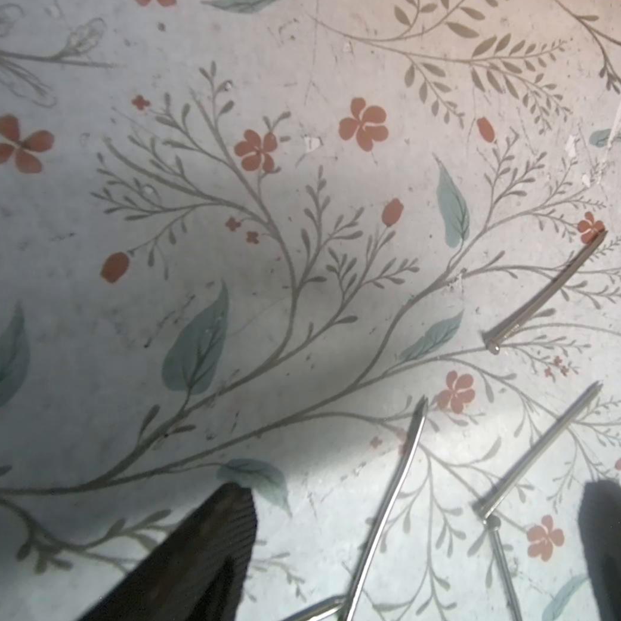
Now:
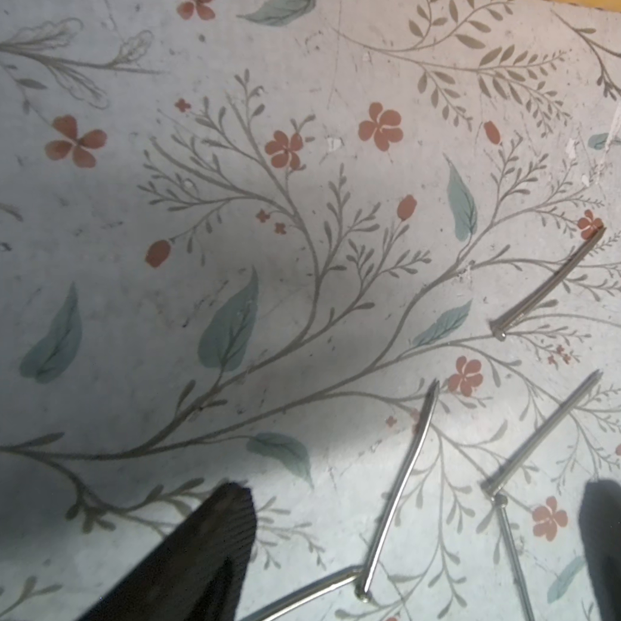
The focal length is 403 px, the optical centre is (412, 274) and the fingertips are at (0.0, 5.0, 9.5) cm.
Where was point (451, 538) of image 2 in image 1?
[441, 562]
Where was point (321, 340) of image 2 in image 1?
[299, 357]
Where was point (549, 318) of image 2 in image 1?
[546, 328]
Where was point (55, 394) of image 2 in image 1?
[0, 424]
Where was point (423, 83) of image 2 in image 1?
[411, 76]
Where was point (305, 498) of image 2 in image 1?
[283, 527]
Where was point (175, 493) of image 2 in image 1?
[139, 526]
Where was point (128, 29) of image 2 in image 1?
[76, 17]
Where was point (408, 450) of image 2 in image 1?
[395, 471]
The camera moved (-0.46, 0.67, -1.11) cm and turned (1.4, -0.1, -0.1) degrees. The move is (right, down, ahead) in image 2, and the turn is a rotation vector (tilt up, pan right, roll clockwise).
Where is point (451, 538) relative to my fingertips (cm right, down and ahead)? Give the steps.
In image 1: (441, 562)
Lens distortion: small
Corrected for the turn = (441, 562) rotated by (-1.4, 0.1, 0.1) degrees = (442, 577)
Shift in y = 577 - 538 = 39 px
Pixels from centre = 577 - 274 = 303 px
Depth = (focal length * move down - pixels from centre * move ahead) / shift = (403 * 0.67 - 303 * (-1.11)) / 39 = (270.01 - (-336.33)) / 39 = 606.34 / 39 = 15.5 cm
Right of the camera ≈ 1.5 cm
Down from the camera ≈ 9.5 cm
Offset = (right, down, depth) - fingertips = (1.5, 9.5, 15.5) - (0.0, 5.0, 9.5) = (1.5, 4.5, 6.0) cm
Would the fingertips close on that exact spot? no
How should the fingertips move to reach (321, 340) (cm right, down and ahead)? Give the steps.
In image 1: (299, 357)
Lens distortion: small
Corrected for the turn = (299, 357) rotated by (-1.4, 0.1, 0.1) degrees = (299, 367)
Shift in y = 367 - 340 = 27 px
Pixels from centre = 367 - 274 = 93 px
Depth = (focal length * move down - pixels from centre * move ahead) / shift = (403 * 0.67 - 93 * (-1.11)) / 27 = (270.01 - (-103.23)) / 27 = 373.24 / 27 = 13.8 cm
Right of the camera ≈ -3.1 cm
Down from the camera ≈ 2.1 cm
Offset = (right, down, depth) - fingertips = (-3.1, 2.1, 13.8) - (0.0, 5.0, 9.5) = (-3.1, -2.9, 4.3) cm
Would the fingertips close on that exact spot? no
